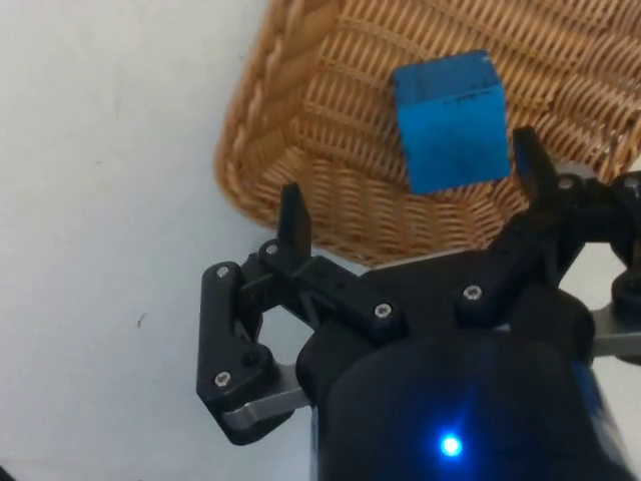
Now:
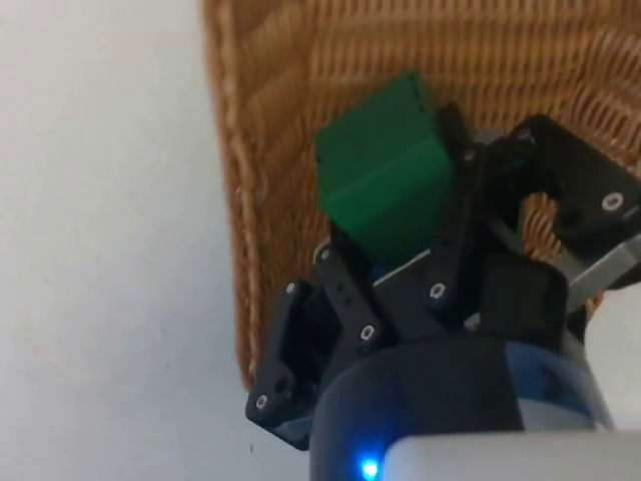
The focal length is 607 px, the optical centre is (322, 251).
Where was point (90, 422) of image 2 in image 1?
out of view
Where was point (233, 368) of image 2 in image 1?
[174, 195]
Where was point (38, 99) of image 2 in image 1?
out of view
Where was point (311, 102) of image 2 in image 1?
out of view
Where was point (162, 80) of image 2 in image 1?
out of view
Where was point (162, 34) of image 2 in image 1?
out of view
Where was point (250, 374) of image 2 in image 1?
[234, 144]
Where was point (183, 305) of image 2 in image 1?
[160, 78]
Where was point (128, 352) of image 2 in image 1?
[62, 124]
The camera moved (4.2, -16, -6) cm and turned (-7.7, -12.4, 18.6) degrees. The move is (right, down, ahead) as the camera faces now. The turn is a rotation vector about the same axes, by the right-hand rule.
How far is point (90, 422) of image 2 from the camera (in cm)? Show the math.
Match in image 1: out of view, so can't triangulate
Estimated depth ≈ 51.4 cm
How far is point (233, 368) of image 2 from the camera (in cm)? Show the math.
Match in image 1: (174, 195)
Lens distortion: small
With the camera's turn undone = (174, 195) rotated by (7.7, 12.4, -18.6) degrees = (282, 144)
Parallax in y = 144 - 368 = -224 px
Pixels from centre = 144 - 251 = -107 px
Depth = (focal length × move down - pixels from centre × move ahead) / parallax = (607 × (-16) - (-107) × (-6)) / (-224) = (-9712 - 642) / (-224) = -10354 / (-224) = 46.2 cm
